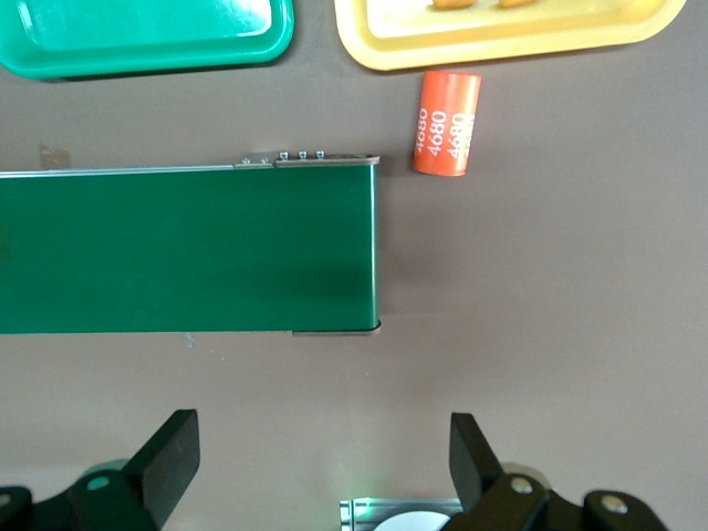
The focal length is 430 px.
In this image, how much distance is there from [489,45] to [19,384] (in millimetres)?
638

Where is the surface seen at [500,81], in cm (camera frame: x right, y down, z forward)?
(12.5, -16.2, 37.0)

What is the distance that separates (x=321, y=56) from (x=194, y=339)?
32.8 cm

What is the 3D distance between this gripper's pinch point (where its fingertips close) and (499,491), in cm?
7.7

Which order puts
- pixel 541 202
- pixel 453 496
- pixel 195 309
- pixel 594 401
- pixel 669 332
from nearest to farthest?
pixel 195 309
pixel 541 202
pixel 669 332
pixel 594 401
pixel 453 496

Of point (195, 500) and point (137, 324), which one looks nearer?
point (137, 324)

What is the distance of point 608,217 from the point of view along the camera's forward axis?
0.415 meters

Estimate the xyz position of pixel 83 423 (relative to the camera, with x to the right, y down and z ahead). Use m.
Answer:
(-0.351, 0.200, 0.544)

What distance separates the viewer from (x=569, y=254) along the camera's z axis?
1.419 feet

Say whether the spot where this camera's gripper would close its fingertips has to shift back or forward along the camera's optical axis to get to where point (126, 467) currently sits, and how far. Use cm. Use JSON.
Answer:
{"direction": "back", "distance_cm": 5.0}

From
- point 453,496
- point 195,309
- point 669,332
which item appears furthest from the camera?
point 453,496

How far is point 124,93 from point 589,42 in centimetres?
39.6

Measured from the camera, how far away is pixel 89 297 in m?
0.384

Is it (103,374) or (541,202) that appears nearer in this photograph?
(541,202)

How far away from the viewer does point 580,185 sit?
1.323 feet

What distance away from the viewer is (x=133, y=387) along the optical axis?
51.8 centimetres

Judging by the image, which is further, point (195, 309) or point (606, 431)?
point (606, 431)

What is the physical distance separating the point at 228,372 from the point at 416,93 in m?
0.368

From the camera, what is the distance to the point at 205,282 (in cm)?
37.6

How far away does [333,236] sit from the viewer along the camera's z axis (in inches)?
14.14

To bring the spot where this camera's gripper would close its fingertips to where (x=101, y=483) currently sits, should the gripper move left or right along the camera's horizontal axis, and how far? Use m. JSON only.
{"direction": "left", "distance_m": 0.052}

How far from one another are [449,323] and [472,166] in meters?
0.171

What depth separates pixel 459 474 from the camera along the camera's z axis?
0.438 feet

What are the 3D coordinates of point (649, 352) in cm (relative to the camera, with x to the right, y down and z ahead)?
(33.0, 9.6, 47.7)

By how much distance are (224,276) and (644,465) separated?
0.573 metres

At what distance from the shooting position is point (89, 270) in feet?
1.224

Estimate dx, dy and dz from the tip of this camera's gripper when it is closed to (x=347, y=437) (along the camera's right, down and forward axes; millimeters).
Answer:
(0, 156, 378)
